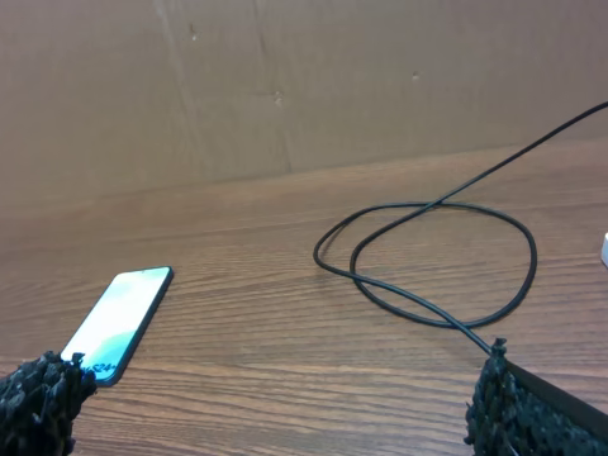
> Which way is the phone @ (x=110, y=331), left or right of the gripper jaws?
Left.
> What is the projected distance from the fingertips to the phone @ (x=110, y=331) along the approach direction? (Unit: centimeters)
24.8cm.
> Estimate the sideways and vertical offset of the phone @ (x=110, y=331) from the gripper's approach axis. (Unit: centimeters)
16.7cm to the left; 18.8cm down.
